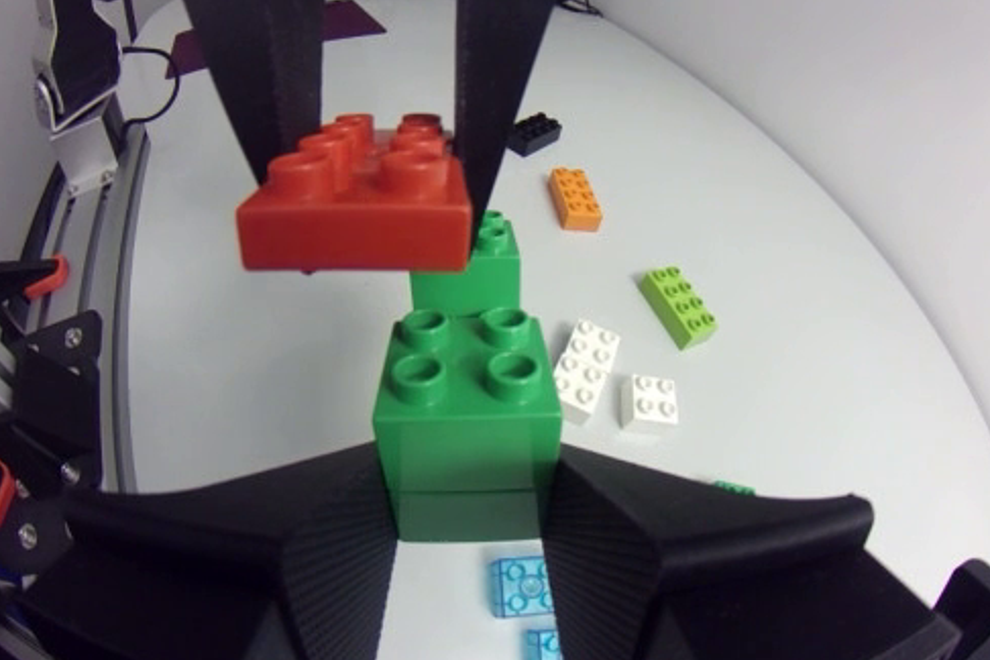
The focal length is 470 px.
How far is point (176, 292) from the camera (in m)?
0.289
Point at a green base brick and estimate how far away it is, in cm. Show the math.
Position in the image: (465, 412)
Endpoints: (377, 401), (556, 398)
Apparent size = sqrt((556 - 377)^2 + (401 - 398)^2) = 179 px
Actual size: about 3.1 cm
Depth = focal length * actual size / apparent size = 470 * 3.1 / 179 = 8.1 cm
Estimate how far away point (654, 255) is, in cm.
38.0
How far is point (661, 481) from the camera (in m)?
0.063
